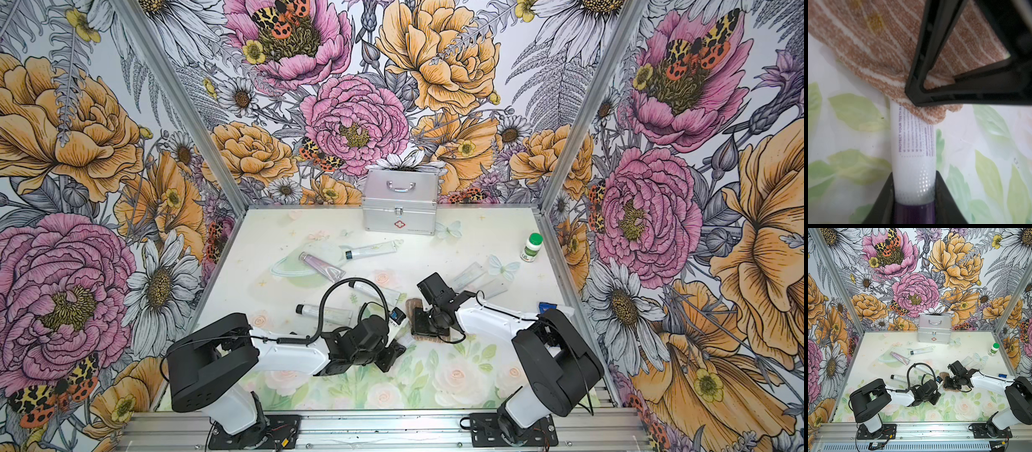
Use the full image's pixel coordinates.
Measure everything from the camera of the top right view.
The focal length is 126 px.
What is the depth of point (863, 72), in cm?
8.9
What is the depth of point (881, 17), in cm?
9.8
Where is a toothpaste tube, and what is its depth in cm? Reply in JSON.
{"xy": [913, 139], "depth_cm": 8.4}
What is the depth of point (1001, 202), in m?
0.111
